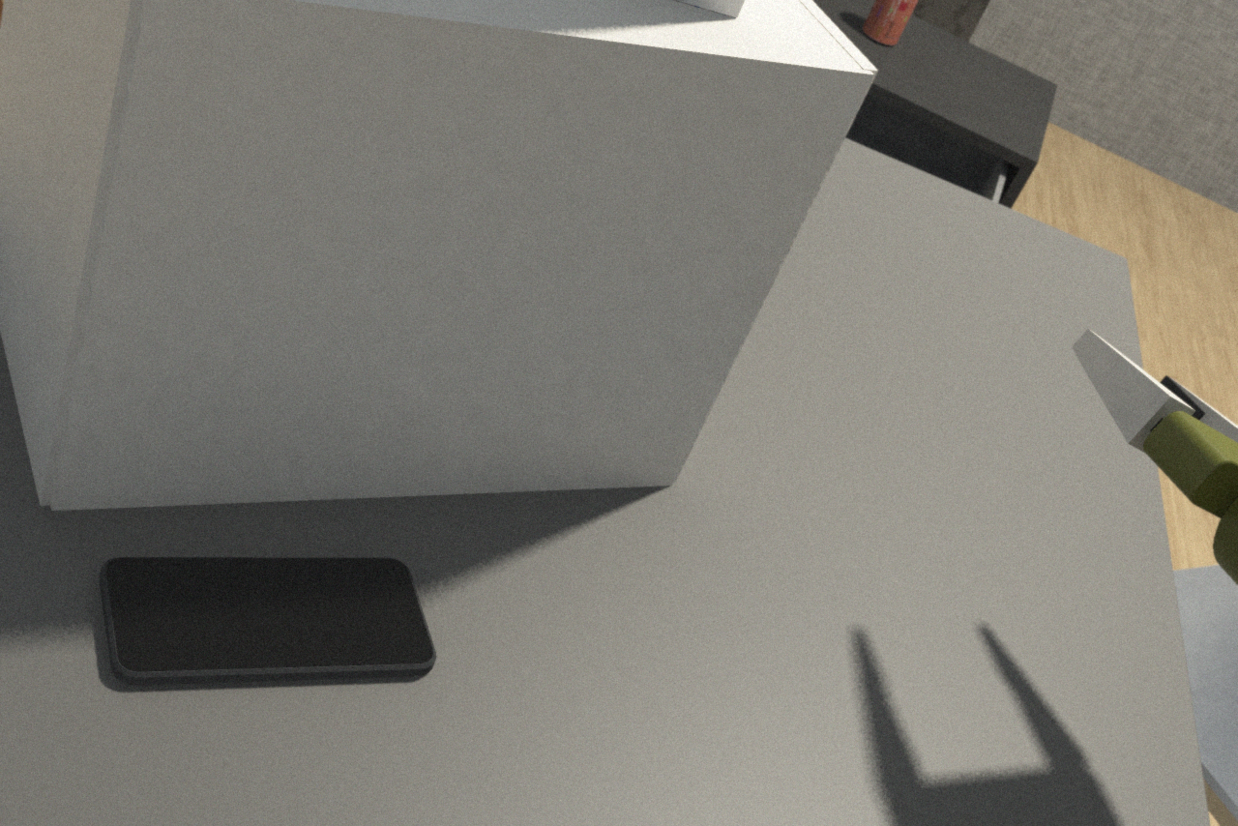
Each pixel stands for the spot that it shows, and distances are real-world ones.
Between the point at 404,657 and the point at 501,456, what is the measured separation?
0.142m

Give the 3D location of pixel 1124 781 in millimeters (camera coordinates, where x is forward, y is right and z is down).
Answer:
(845, 268, 195)

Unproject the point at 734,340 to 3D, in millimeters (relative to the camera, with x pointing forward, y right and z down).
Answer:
(844, 61, -38)

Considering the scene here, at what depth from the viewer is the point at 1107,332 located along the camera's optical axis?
1250 millimetres

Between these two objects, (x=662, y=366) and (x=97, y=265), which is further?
(x=662, y=366)

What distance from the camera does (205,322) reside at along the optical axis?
27.33 inches

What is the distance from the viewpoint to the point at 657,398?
2.790ft

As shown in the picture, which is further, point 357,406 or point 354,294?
point 357,406

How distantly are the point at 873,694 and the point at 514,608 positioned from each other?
0.642ft

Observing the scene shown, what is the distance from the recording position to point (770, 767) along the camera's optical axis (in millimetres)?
764

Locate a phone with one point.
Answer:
(262, 619)

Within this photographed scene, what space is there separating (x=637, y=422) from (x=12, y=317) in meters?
0.321

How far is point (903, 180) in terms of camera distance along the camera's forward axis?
133.7 centimetres

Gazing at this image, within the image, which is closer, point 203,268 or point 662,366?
point 203,268

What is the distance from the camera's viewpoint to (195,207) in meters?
0.652

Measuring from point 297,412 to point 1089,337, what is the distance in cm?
41.3

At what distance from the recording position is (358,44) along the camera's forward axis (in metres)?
0.631

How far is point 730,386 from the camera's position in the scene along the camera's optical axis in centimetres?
100.7
